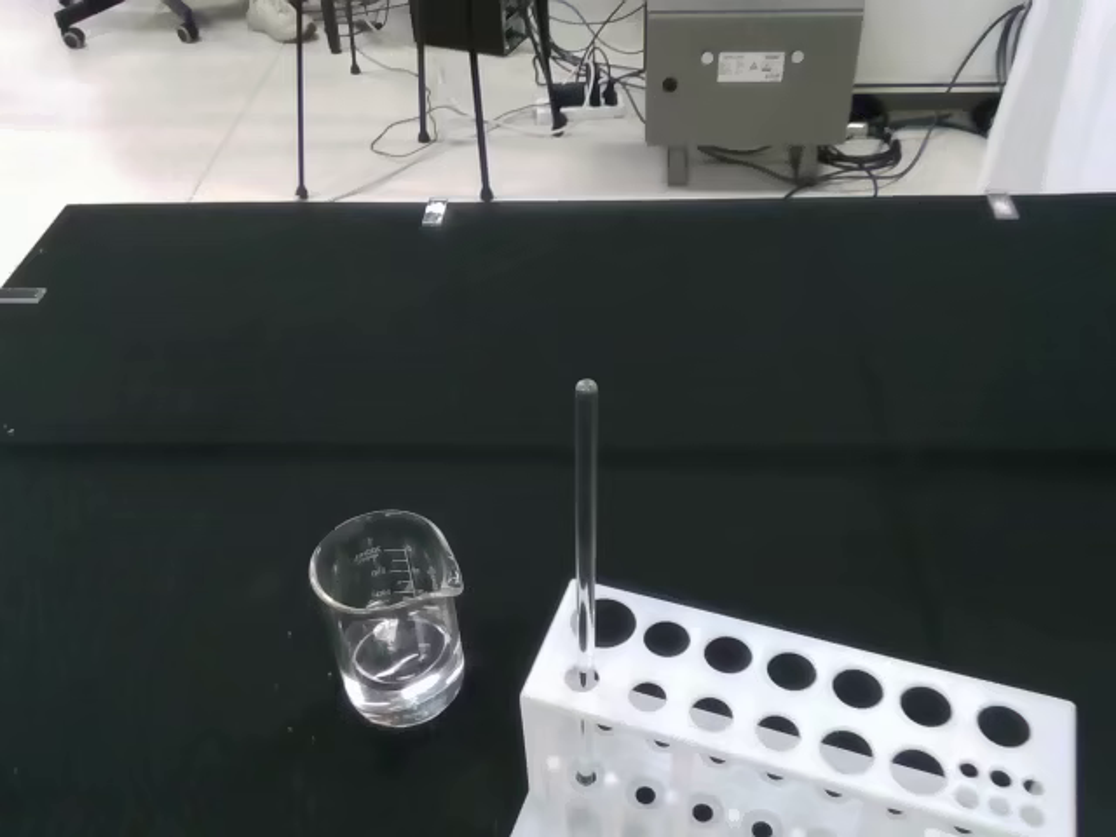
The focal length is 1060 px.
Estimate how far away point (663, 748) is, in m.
0.535
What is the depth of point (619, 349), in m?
0.801
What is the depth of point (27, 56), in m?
3.166
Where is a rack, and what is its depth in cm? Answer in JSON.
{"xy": [804, 734], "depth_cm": 45.0}
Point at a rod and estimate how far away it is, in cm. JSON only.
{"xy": [585, 525], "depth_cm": 42.1}
